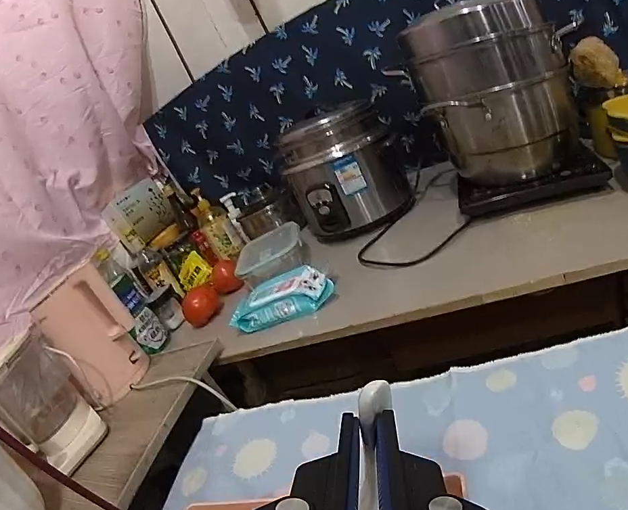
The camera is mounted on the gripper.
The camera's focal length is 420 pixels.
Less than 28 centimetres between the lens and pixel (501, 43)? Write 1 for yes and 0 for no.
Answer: 0
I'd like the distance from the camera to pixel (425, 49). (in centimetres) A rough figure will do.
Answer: 63 centimetres
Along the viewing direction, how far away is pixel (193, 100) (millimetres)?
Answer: 1141 millimetres
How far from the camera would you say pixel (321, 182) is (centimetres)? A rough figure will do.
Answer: 84 centimetres
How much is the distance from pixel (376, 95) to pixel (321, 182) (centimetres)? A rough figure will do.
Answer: 34 centimetres
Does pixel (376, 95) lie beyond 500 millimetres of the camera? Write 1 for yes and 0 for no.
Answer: 1
